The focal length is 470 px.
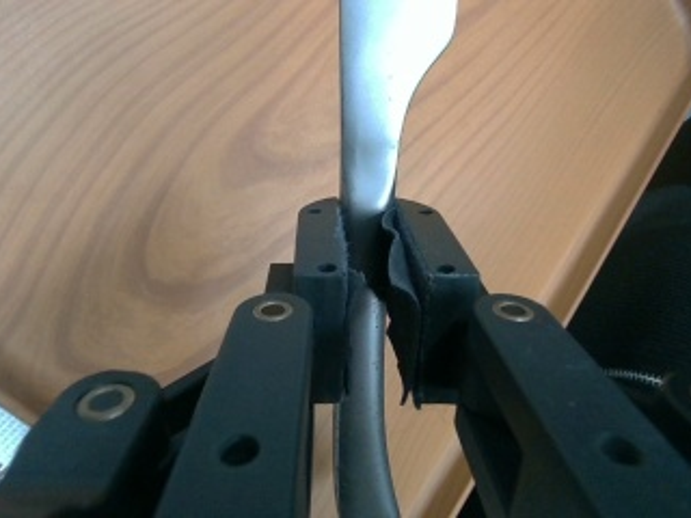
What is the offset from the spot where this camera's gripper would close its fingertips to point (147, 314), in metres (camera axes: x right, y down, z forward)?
(-0.068, 0.015, 0.032)

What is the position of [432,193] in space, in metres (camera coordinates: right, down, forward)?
(0.037, -0.028, 0.199)

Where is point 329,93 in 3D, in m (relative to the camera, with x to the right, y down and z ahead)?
(-0.006, -0.062, 0.177)

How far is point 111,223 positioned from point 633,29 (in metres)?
0.295

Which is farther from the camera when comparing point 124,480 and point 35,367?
point 35,367

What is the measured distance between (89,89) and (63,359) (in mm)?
80

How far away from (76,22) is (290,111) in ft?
0.232

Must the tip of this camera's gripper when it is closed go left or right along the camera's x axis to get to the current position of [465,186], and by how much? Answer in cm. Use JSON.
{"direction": "right", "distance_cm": 4.6}

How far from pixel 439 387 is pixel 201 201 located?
10.3cm

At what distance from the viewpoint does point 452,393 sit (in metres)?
0.085

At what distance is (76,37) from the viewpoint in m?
0.137

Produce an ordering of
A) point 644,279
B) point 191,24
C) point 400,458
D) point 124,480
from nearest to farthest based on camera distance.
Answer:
point 124,480, point 191,24, point 400,458, point 644,279

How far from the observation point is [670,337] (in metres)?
0.234

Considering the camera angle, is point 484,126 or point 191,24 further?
point 484,126

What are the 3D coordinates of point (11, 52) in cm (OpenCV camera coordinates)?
(-9.4, -5.8, 12.9)

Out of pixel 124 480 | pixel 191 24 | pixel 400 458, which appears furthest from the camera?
pixel 400 458

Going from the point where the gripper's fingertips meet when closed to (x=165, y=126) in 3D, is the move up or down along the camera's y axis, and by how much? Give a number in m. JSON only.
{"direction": "up", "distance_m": 0.045}

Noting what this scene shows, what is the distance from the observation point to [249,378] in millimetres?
61

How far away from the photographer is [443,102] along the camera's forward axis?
203mm

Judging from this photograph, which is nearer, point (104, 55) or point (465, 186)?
point (104, 55)

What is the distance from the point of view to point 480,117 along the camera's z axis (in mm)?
214

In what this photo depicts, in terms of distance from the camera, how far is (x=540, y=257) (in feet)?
0.747

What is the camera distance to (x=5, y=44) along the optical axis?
0.128 m

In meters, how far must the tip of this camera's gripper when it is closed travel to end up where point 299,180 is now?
0.070

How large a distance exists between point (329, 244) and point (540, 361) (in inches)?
1.63

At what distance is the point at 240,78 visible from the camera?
0.161m

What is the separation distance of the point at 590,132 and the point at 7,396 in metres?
0.274
